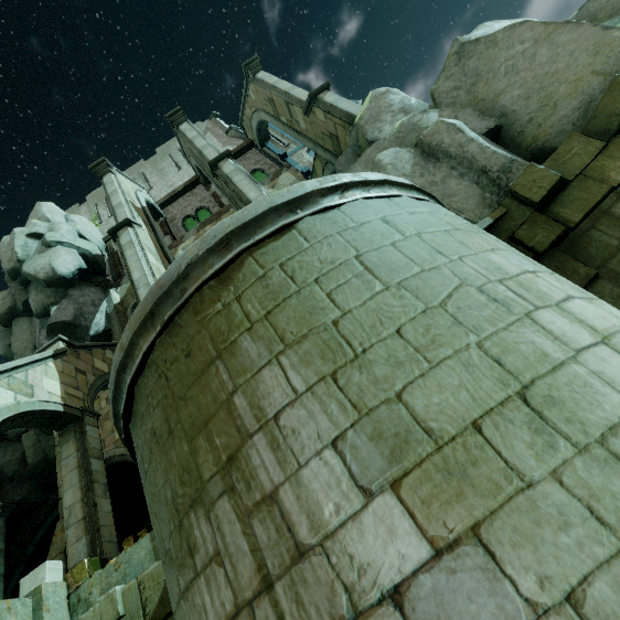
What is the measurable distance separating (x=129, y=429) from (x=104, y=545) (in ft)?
20.7

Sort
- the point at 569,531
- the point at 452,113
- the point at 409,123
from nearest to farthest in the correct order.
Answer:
1. the point at 569,531
2. the point at 452,113
3. the point at 409,123

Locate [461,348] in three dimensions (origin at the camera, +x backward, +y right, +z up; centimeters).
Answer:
(-234, 98, -25)

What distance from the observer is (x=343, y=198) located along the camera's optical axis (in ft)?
12.2

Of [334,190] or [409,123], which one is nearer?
[334,190]

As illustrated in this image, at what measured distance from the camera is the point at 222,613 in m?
2.20

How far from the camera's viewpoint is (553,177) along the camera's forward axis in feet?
18.6

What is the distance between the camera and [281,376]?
2.55 metres

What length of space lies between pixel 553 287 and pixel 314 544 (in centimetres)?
263

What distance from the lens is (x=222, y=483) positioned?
246cm

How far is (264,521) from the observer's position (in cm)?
218

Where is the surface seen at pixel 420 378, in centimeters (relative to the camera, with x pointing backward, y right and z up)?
(-224, 69, -43)

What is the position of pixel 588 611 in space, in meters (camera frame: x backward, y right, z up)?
(-1.49, 1.15, -1.25)

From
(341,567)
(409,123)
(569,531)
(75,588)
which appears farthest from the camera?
(409,123)

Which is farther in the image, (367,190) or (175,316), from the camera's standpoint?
(367,190)

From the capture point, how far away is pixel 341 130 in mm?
12567

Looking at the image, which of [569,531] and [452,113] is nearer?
[569,531]

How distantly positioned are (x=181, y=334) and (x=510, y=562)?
2.84 m

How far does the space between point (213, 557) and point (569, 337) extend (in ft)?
9.22

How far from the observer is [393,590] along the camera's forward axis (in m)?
1.72

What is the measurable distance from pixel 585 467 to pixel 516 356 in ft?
2.25

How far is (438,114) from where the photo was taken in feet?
27.0

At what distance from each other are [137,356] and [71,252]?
62.8ft
